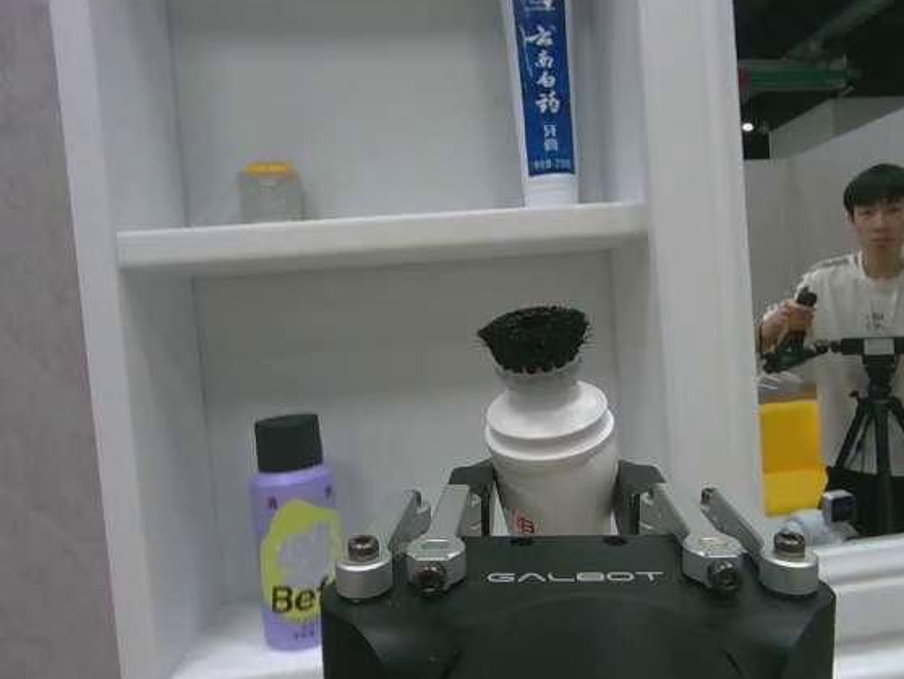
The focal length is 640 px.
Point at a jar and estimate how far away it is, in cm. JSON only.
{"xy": [271, 192], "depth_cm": 38.3}
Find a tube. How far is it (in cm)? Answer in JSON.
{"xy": [541, 68], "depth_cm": 36.7}
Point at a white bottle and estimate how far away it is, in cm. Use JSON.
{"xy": [548, 446], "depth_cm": 18.9}
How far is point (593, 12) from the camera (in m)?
0.36
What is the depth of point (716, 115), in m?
0.32
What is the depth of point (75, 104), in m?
0.30
